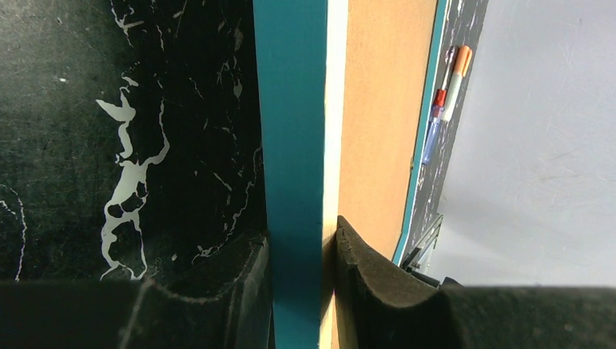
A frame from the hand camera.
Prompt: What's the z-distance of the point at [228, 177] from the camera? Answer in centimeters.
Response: about 17.1cm

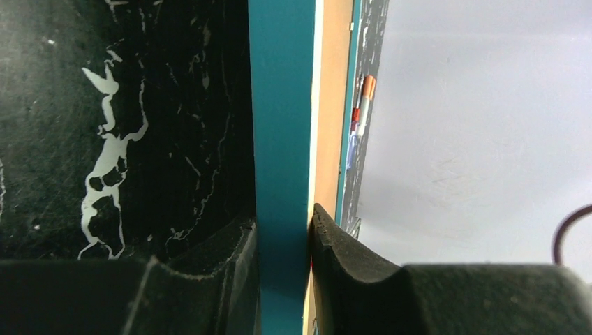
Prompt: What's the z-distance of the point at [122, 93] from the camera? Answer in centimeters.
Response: about 11.3cm

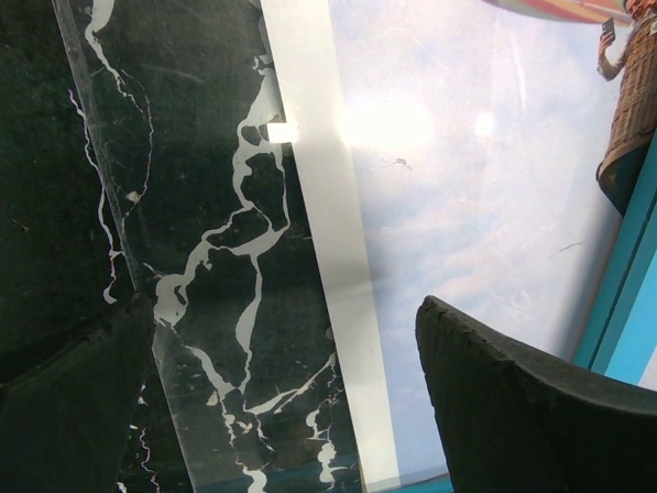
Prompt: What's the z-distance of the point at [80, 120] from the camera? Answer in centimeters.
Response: about 11.8cm

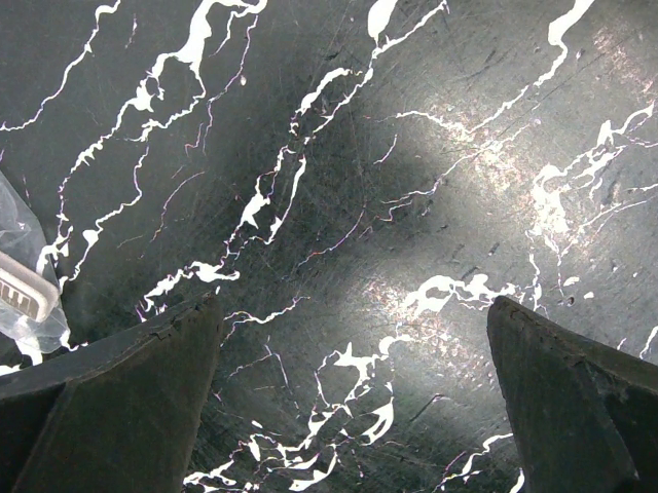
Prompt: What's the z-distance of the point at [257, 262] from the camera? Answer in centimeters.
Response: about 21.2cm

